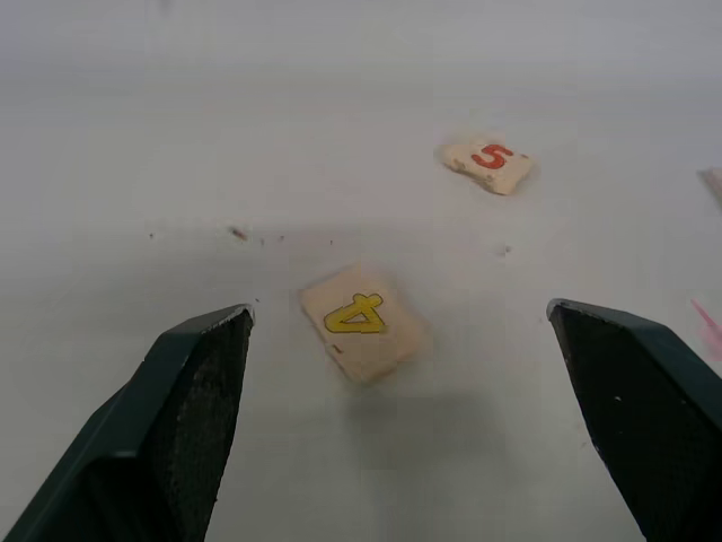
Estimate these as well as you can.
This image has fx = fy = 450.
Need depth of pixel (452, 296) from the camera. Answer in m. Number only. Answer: 0.154
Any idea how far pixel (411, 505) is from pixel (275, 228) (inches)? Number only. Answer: 4.0
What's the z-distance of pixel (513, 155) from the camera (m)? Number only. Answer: 0.207
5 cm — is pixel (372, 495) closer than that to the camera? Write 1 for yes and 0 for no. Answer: 0
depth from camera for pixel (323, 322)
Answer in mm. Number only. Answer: 139
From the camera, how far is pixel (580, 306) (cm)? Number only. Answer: 9.4
